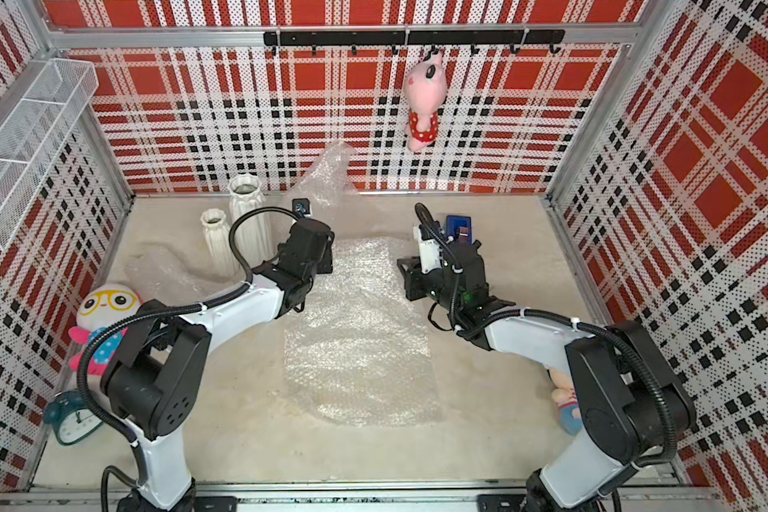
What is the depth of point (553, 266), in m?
1.09
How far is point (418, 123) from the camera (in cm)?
97.0
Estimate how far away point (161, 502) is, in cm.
61.8
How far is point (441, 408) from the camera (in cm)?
87.5
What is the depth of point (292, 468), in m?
0.81
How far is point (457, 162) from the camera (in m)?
1.23
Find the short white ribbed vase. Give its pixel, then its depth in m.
(215, 221), 0.960 m
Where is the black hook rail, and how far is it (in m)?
(399, 39), 0.893 m
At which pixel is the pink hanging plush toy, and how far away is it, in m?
(425, 83), 0.917 m
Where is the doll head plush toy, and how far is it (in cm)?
(563, 394), 82.1 cm
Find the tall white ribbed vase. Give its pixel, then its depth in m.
(245, 188), 0.970 m
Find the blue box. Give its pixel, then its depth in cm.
(462, 228), 107.2 cm
